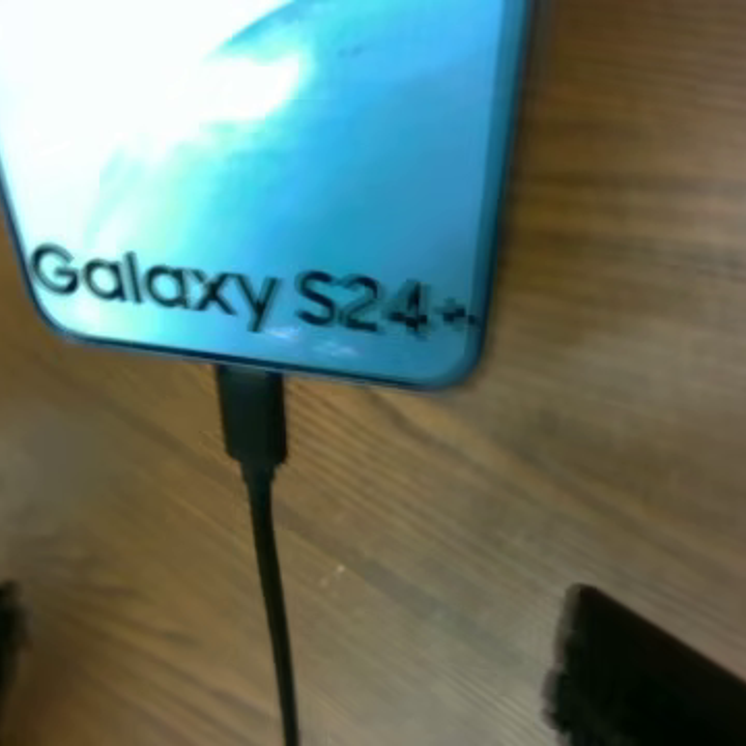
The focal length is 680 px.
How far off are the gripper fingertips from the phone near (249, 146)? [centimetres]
6.4
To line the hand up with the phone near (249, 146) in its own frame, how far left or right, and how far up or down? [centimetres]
left 0.5, up 6.2
